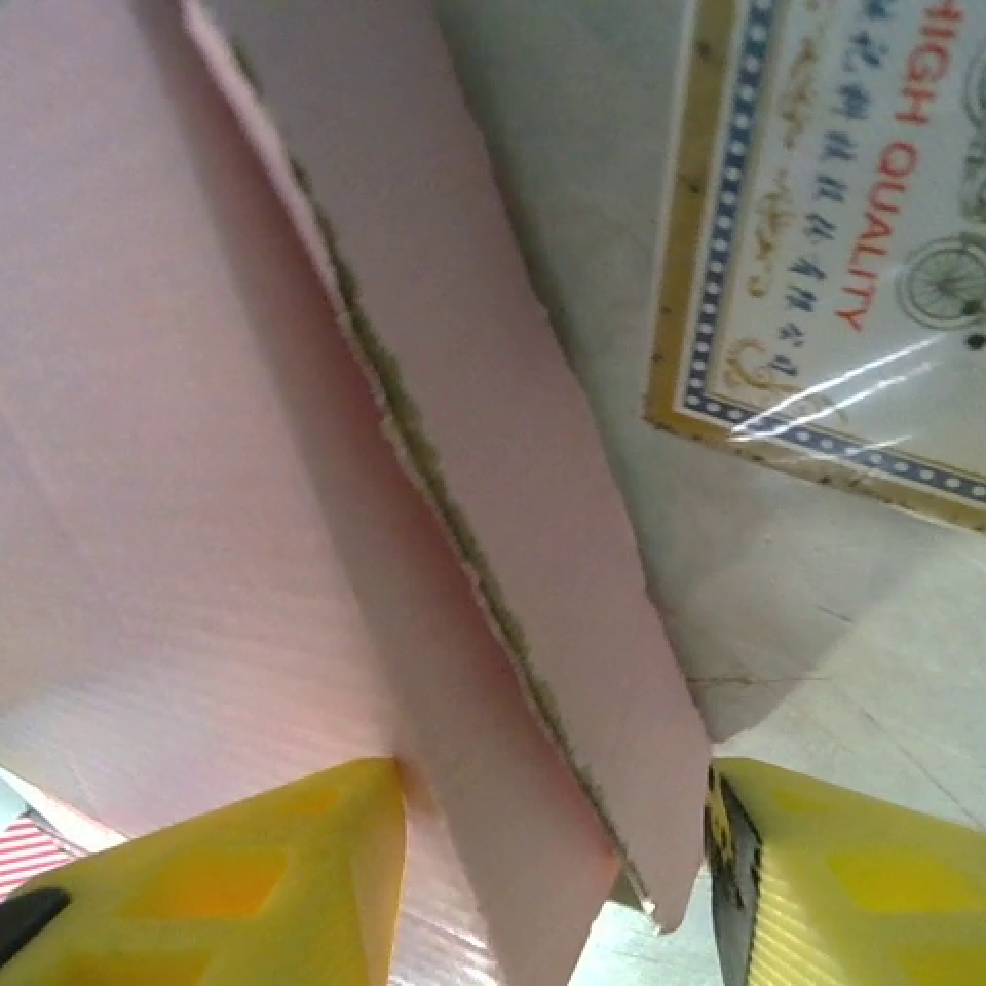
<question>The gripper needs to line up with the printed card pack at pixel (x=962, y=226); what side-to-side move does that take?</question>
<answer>It comes to 1.2 in right.</answer>
